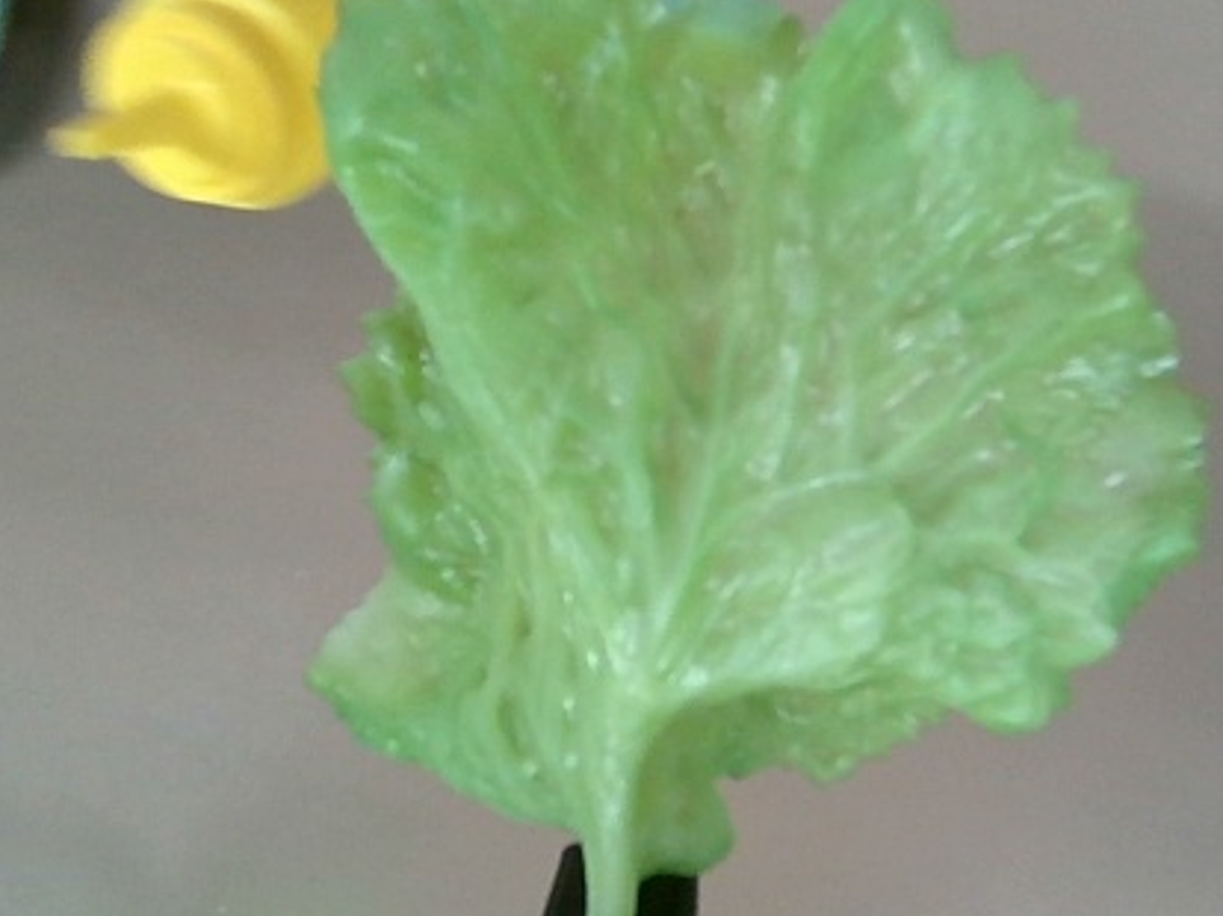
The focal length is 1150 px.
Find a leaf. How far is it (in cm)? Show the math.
Location: (734, 409)
Endpoints: (340, 22), (1004, 732)
Size in the image = √((1004 − 340)² + (732 − 22)²) = 972 px
Physical size ≈ 11.7 cm
Depth = focal length × physical size / size in the image = 1150 × 11.7 / 972 = 13.8 cm
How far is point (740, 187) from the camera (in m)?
0.132
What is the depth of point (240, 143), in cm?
22.7
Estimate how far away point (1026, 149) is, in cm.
13.1
